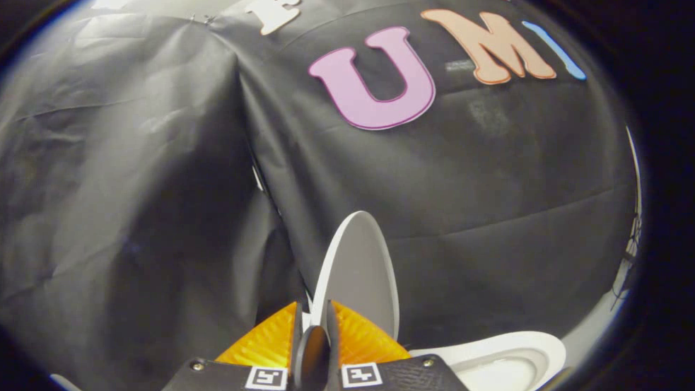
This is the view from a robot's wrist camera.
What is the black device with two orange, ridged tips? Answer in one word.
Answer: Gripper
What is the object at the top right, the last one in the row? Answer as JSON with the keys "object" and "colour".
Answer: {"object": "letter I", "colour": "blue"}
Which is farther away in this picture, pixel <380, 165> or the black cloth wall at <138, 186>?
Answer: pixel <380, 165>
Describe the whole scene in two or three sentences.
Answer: A gripper with orange fingers reaches in from the bottom of a wide-angle view, with a pale oval object standing upright just behind its tips. Wrinkled black sheeting fills most of the background, and colourful cutout letters, including a purple U, an orange M and a blue I, are attached to it near the top. A white, rounded object is partly visible at the lower right.
